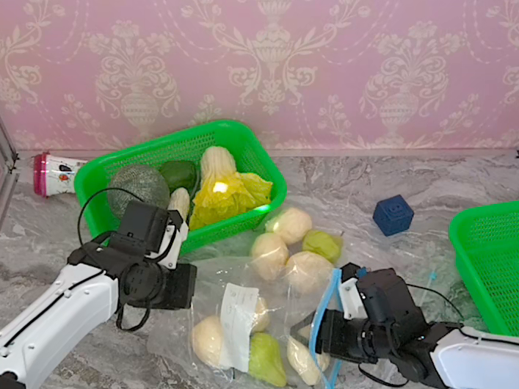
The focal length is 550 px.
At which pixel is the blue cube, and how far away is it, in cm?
(393, 215), 105.7 cm
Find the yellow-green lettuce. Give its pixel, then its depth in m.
(219, 198), 1.015 m
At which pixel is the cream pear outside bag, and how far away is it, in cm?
(292, 224), 103.3 cm
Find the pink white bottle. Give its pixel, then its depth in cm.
(52, 175), 109.4 cm
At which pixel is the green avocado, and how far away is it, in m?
(177, 173), 1.116 m
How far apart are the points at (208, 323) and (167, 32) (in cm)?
53.8
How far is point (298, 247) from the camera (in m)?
1.018
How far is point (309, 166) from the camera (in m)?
1.206
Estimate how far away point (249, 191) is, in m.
1.077
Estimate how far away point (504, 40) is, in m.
1.034
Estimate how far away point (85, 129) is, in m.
1.213
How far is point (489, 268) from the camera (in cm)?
103.6
